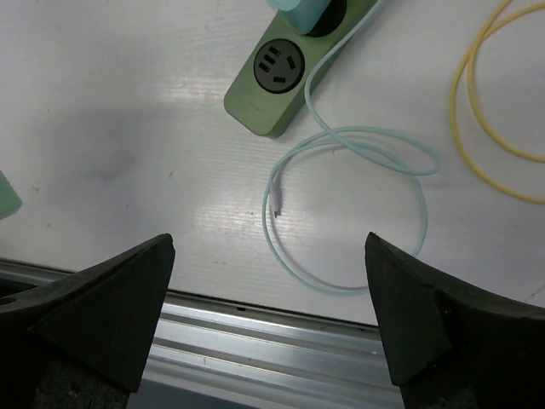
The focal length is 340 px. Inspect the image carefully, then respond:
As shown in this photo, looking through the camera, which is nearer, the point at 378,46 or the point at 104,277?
the point at 104,277

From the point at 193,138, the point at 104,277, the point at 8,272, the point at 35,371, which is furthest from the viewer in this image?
the point at 8,272

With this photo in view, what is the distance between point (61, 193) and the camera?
13.37 inches

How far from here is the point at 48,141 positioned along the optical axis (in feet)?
1.10

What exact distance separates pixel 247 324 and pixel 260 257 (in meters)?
0.06

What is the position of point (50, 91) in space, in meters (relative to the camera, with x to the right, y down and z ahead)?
(-0.224, -0.109, 0.324)

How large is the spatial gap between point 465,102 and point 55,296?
0.25m

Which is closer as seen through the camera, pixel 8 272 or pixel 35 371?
pixel 35 371

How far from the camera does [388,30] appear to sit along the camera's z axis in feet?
0.77

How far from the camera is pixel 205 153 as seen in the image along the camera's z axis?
11.33 inches

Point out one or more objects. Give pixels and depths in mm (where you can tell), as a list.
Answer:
- light blue plug [302, 13]: 195 mm
- green power strip [285, 72]: 228 mm
- yellow cable [482, 121]

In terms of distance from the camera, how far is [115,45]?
0.975 feet

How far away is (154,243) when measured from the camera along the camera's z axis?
0.13 meters

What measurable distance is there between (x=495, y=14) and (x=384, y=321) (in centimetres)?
21.8

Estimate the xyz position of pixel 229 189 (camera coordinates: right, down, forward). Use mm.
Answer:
(-42, -11, 287)

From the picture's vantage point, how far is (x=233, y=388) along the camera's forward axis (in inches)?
12.33

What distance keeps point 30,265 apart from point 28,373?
15.01 inches

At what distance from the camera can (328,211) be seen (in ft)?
0.87
